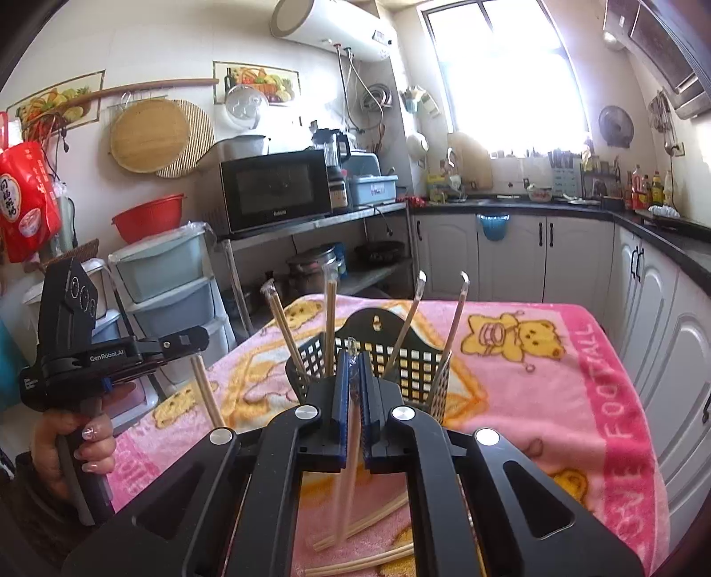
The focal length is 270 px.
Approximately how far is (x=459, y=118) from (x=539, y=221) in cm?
118.3

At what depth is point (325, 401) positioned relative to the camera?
0.089 m

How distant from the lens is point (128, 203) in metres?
0.780

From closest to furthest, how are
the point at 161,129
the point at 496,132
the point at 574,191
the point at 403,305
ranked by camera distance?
the point at 403,305
the point at 161,129
the point at 574,191
the point at 496,132

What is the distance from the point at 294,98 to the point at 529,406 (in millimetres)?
1777

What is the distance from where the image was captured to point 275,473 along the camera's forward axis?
0.175ft

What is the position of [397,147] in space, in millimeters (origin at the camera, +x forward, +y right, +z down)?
(1774, 329, -1060)

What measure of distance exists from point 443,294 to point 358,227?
733 mm

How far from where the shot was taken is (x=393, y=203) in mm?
1568

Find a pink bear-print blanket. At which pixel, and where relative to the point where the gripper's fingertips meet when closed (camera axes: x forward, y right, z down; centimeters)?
[533, 400], offset (17.3, 25.4, 11.6)

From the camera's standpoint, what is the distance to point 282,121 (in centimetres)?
129.2

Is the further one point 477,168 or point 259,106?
point 477,168

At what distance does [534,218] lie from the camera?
1161 millimetres

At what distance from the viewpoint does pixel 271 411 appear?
38.4 centimetres

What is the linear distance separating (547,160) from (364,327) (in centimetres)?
195.0

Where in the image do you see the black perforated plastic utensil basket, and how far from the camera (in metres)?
[402, 355], 0.302 metres

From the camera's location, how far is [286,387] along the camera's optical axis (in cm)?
44.0

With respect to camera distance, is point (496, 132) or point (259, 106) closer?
point (259, 106)

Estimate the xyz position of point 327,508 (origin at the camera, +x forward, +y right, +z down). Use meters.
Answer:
(0.220, -0.027, 0.229)
